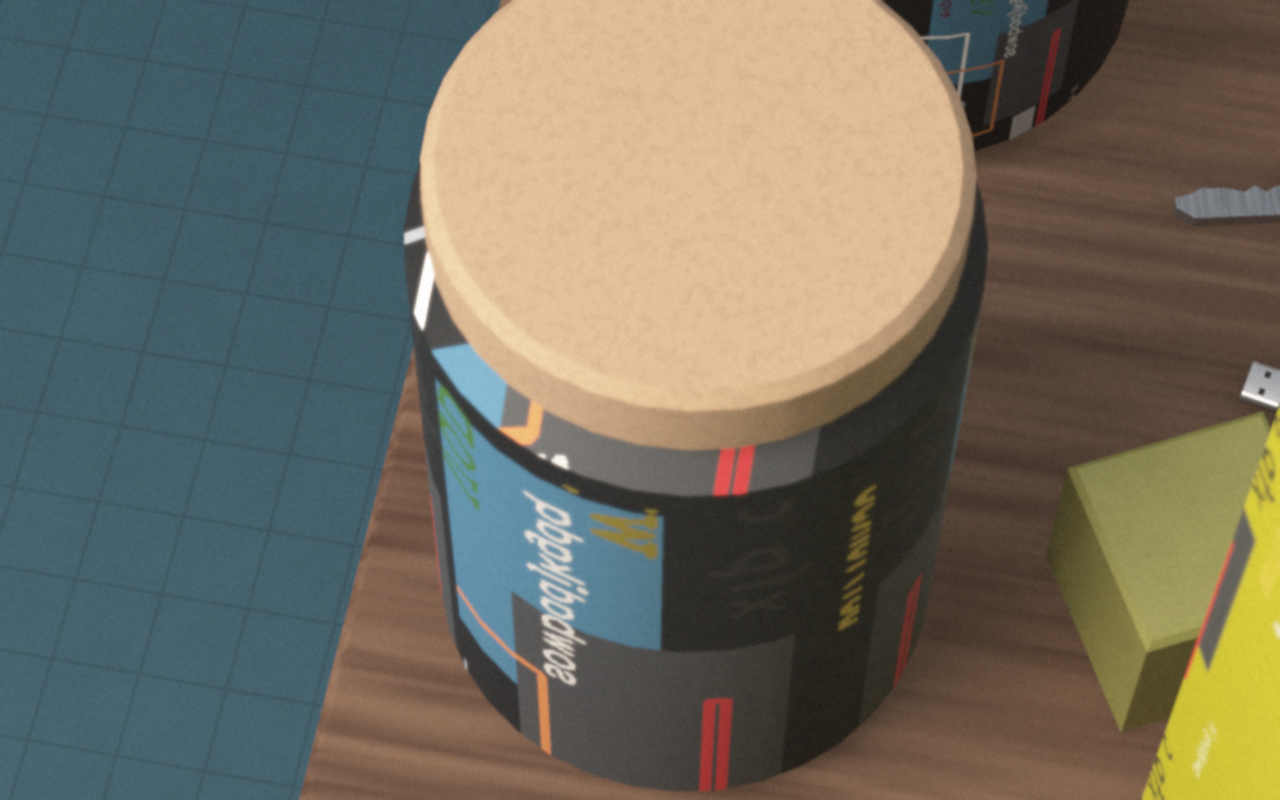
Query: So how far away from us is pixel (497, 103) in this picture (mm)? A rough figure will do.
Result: 466 mm.
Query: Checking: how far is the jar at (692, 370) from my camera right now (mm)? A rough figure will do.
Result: 446 mm.
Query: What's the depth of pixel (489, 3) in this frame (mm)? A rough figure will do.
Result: 1385 mm.
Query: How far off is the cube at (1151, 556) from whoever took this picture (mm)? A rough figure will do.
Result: 541 mm.
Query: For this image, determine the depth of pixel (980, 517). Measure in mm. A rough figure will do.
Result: 583 mm.
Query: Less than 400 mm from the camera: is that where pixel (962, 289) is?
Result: No.
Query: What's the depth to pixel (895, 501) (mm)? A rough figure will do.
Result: 487 mm.
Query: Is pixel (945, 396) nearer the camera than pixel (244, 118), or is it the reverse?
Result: Pixel (945, 396).
